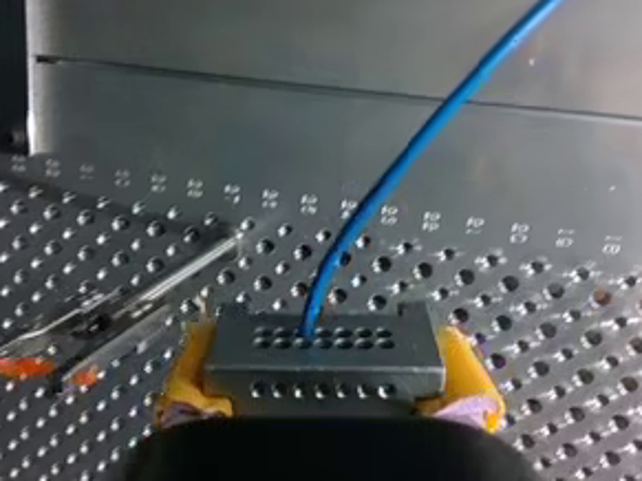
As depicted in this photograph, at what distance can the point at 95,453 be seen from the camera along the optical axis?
39.1 centimetres

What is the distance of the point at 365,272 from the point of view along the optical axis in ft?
1.074

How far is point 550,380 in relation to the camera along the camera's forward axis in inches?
12.61

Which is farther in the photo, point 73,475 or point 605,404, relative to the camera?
point 73,475

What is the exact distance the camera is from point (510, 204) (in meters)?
0.304

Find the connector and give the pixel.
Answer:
[323,354]

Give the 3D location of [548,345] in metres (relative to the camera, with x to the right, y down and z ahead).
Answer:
(0.108, 0.050, 0.316)

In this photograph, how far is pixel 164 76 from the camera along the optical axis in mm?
327

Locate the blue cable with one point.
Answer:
(409, 153)

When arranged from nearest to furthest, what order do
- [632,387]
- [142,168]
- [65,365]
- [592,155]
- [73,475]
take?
[65,365], [592,155], [632,387], [142,168], [73,475]

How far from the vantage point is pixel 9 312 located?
0.381 meters

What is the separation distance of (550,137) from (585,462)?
16.0cm

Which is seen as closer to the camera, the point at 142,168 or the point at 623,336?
the point at 623,336

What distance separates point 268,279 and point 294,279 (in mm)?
15

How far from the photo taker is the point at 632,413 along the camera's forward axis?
315mm

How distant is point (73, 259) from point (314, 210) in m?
0.140

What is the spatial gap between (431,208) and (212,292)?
4.84 inches

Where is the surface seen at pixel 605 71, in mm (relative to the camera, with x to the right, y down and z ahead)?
(119, -71, 283)

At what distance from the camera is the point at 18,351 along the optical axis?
0.194 metres
